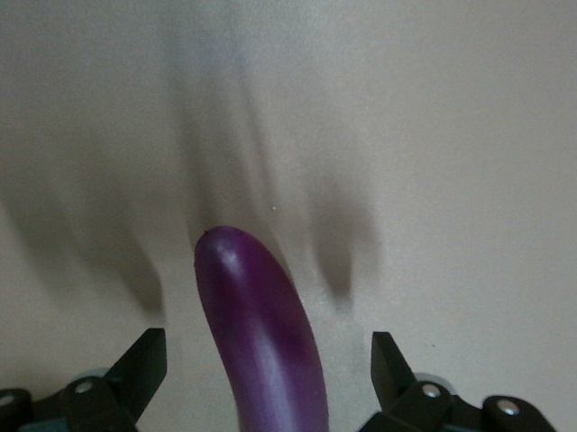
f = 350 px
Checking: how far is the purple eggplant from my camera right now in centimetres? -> 13 centimeters.
